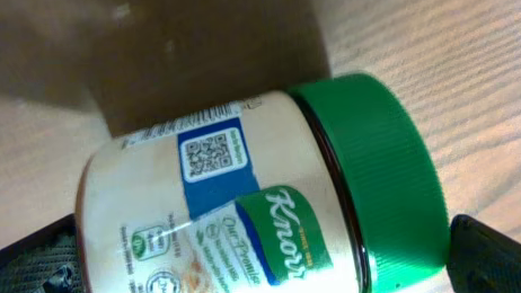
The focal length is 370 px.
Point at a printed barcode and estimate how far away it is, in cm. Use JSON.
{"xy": [222, 112], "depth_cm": 9.7}
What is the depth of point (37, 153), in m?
0.122
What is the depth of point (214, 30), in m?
0.120
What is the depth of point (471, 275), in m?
0.083
